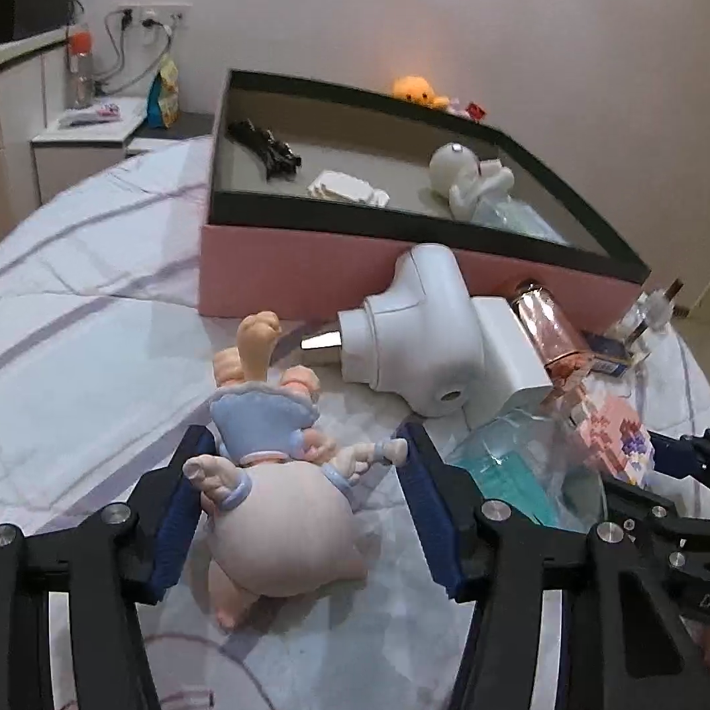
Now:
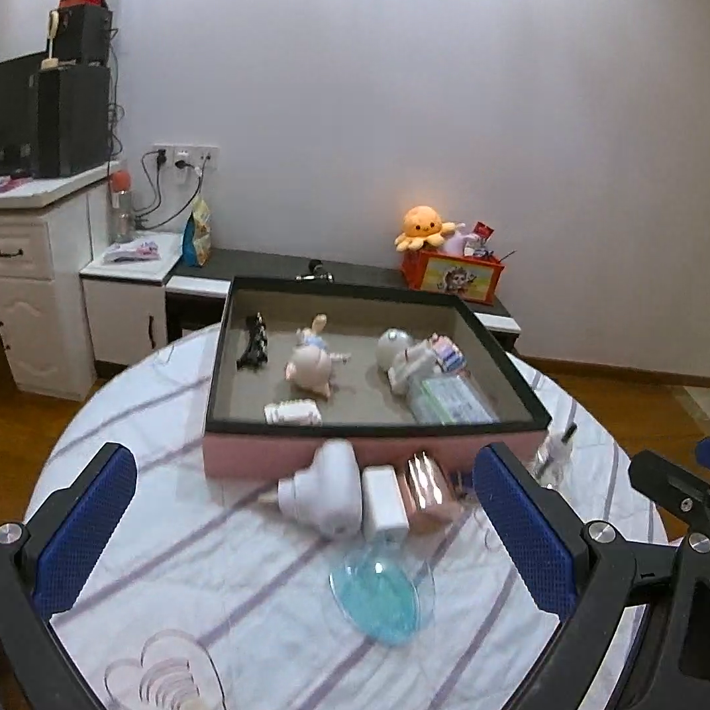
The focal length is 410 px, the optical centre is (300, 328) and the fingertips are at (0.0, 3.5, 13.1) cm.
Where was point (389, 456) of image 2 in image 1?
[494, 282]
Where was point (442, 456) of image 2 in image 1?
[554, 292]
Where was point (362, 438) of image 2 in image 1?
[458, 249]
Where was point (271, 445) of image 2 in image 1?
[324, 248]
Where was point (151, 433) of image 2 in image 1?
[107, 254]
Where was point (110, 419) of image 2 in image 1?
[45, 240]
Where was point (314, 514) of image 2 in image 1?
[413, 366]
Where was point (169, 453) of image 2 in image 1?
[137, 280]
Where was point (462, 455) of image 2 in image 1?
[575, 293]
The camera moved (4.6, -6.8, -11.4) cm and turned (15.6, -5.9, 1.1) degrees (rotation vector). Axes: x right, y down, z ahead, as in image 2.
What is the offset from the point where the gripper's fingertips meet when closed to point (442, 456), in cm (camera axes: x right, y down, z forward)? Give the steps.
Same point in image 1: (554, 292)
Lens distortion: too large to triangulate
Estimated depth ≈ 29.1 cm
Right of the camera ≈ 10.9 cm
Down from the camera ≈ 9.9 cm
Offset = (right, down, depth) − fingertips = (10.9, 9.9, 29.1) − (0.0, 3.5, 13.1) = (10.9, 6.4, 16.0) cm
Between the fingers? no
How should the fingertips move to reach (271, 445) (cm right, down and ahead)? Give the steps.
Same point in image 1: (324, 248)
Lens distortion: small
Corrected for the turn = (324, 248) rotated by (-15.6, 5.9, -1.1) degrees = (366, 360)
Disparity in x = 366 − 271 = 95 px
Pixels from centre = 366 − 300 = 66 px
Depth = (focal length × move right − pixels from centre × move ahead) / disparity = (410 × 4.6 − 66 × (-11.4)) / 95 = (1886 − (-752.4)) / 95 = 2638.4 / 95 = 27.8 cm
Right of the camera ≈ -2.1 cm
Down from the camera ≈ 8.2 cm
Offset = (right, down, depth) − fingertips = (-2.1, 8.2, 27.8) − (0.0, 3.5, 13.1) = (-2.1, 4.7, 14.7) cm
Between the fingers? no
